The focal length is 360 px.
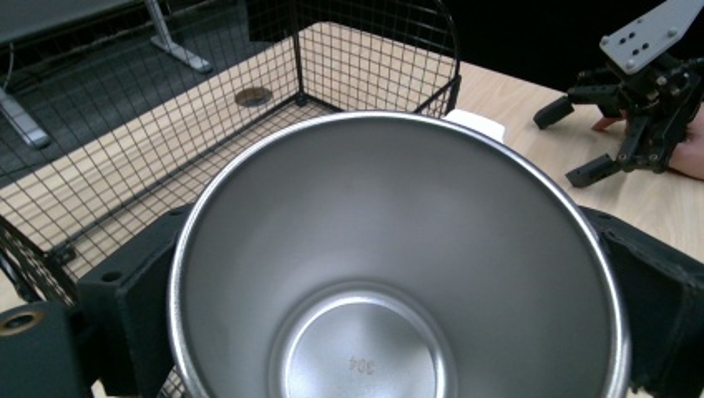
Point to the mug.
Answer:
[399,266]

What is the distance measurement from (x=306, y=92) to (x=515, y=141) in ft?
0.896

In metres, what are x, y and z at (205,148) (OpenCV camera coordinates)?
(-0.167, -0.058, 0.408)

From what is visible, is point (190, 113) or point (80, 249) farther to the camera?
point (190, 113)

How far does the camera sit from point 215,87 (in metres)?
0.497

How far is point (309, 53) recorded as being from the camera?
56.2 cm

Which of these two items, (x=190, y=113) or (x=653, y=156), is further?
(x=190, y=113)

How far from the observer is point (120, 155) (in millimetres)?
399

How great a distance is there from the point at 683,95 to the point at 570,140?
4.65 inches

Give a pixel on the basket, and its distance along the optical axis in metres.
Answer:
(206,125), 0.437 metres

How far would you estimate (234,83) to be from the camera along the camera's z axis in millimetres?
501

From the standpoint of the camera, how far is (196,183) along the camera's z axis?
1.197 feet

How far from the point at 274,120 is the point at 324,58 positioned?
0.173 metres

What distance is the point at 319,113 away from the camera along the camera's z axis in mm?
447

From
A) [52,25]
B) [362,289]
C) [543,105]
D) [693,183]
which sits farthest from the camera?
[52,25]

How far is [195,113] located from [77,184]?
0.151m

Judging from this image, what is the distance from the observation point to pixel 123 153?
0.401 metres

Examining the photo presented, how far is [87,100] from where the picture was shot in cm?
163.7

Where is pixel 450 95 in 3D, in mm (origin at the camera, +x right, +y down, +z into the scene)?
(91, -96, 331)
